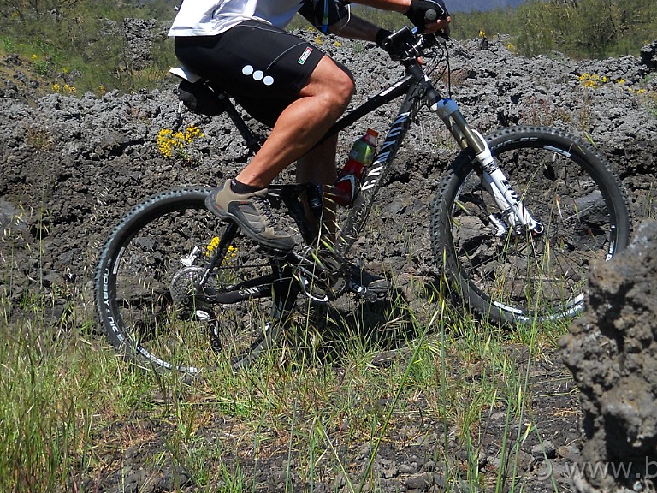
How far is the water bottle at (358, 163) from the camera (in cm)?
325.2
